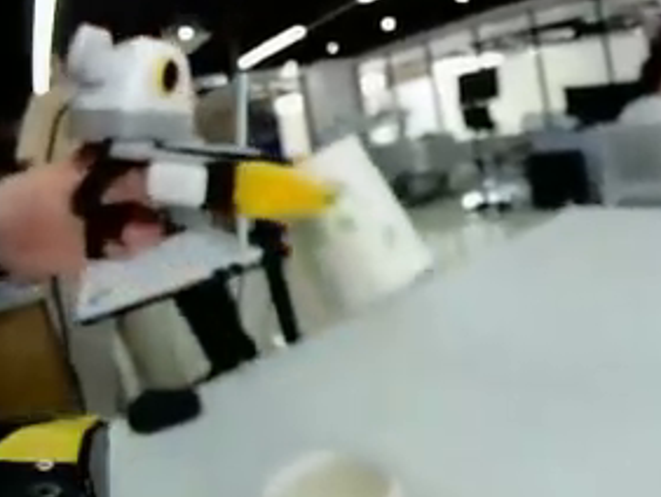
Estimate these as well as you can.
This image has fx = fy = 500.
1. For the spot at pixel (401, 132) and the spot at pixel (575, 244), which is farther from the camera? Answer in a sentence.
The spot at pixel (401, 132) is more distant.
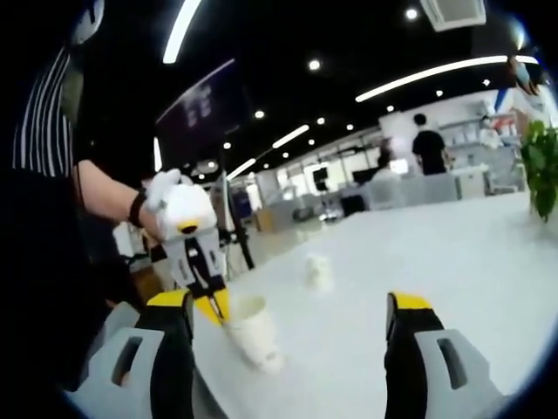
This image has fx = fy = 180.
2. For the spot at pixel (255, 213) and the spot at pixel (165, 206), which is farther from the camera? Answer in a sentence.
The spot at pixel (255, 213) is more distant.
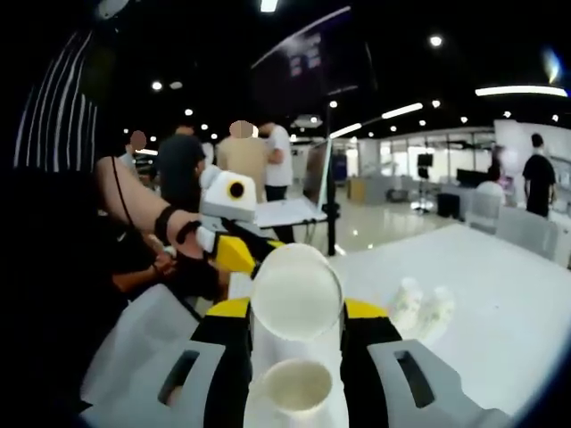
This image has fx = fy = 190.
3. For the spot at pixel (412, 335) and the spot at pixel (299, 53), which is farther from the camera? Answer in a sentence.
The spot at pixel (299, 53) is more distant.
